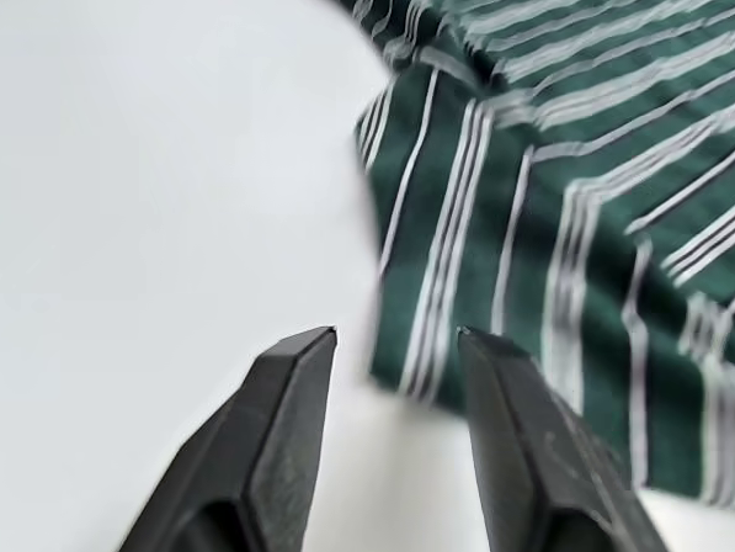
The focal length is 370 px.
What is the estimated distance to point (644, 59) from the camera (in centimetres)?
21.4

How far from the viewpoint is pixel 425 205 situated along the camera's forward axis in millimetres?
155

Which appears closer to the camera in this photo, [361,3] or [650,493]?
[650,493]

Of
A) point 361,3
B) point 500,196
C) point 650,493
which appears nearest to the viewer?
point 650,493

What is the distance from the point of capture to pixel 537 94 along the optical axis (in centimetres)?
19.1

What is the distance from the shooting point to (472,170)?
161 millimetres

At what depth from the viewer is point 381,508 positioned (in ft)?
0.335

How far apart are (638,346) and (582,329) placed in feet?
0.063

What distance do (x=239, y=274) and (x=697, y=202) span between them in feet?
0.663

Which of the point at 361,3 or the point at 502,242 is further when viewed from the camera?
the point at 361,3

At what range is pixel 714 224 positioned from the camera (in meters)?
0.160

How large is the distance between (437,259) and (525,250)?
3.6 centimetres

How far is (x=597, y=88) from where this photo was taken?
19.8cm

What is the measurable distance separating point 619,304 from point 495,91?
0.117m

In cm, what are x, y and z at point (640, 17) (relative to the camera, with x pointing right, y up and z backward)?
(17.1, 16.2, -23.4)

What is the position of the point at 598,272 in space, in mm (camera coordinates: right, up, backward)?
(90, 1, -141)

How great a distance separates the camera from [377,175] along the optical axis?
0.164 m

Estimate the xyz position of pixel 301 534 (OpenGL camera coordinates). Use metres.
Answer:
(-0.012, -0.048, -0.067)

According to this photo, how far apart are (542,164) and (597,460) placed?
13.8 cm

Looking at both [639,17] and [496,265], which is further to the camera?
[639,17]

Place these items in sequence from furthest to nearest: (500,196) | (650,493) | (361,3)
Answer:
(361,3) > (500,196) > (650,493)

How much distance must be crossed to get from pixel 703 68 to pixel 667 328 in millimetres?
184

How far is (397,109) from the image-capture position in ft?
0.595
